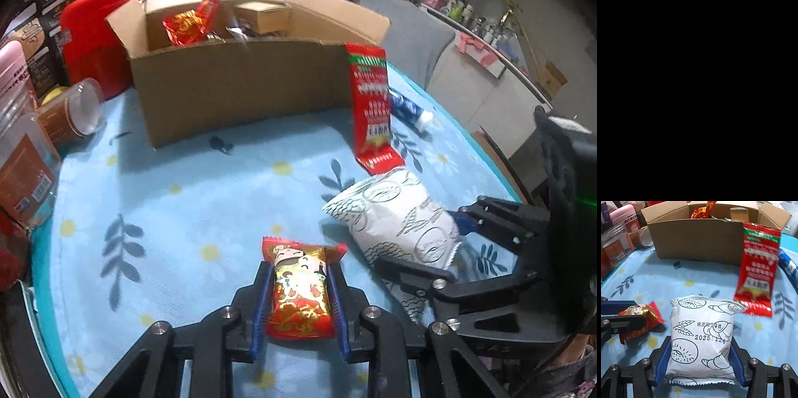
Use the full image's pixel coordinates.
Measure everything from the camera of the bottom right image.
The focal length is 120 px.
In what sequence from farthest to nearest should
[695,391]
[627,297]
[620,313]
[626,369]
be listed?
[627,297]
[620,313]
[695,391]
[626,369]

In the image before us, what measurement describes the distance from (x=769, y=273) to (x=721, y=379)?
14.1 centimetres

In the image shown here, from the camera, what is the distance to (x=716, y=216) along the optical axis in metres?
0.318

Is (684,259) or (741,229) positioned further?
(684,259)

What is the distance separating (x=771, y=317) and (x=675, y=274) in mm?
171

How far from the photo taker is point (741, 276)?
0.482 feet

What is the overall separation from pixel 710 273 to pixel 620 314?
153mm

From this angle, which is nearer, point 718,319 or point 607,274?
point 718,319

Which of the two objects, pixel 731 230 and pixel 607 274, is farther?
pixel 607 274

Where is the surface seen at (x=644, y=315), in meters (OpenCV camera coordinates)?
(-0.063, 0.018, 0.123)

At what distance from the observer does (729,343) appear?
3.41 inches

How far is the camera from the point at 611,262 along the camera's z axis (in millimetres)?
245

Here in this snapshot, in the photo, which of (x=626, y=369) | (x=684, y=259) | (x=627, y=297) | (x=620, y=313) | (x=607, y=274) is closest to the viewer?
(x=626, y=369)

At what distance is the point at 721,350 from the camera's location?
79 millimetres

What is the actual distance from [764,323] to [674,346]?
11.5 centimetres

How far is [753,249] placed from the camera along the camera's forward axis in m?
0.132

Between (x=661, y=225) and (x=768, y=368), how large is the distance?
0.788 feet

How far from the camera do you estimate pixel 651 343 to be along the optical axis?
0.425ft

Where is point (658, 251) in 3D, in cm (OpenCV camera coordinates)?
(-8.8, -10.5, 22.5)

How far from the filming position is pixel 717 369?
0.233 ft

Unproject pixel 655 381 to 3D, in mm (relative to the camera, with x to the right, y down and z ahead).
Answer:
(-29, 53, 57)

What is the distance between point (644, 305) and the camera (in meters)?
0.130

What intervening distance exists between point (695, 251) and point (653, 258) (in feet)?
0.357
